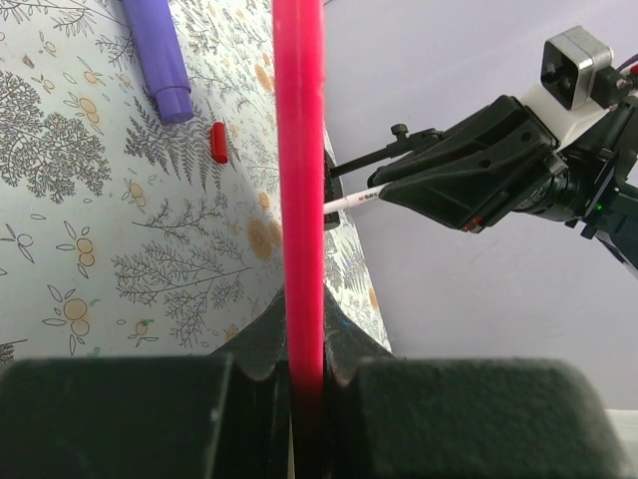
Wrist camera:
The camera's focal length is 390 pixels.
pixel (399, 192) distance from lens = 310 millimeters.
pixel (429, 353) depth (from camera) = 743 millimeters.
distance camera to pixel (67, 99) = 234 millimeters.
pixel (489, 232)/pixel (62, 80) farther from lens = Pixel (489, 232).
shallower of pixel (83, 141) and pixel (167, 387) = Pixel (167, 387).
